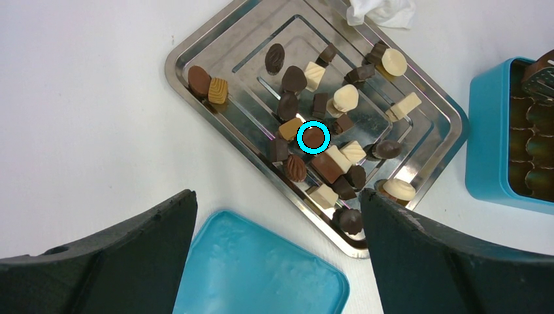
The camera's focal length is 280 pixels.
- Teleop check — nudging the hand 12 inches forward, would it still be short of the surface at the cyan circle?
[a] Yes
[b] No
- b
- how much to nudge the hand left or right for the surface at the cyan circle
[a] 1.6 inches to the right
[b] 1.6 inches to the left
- a
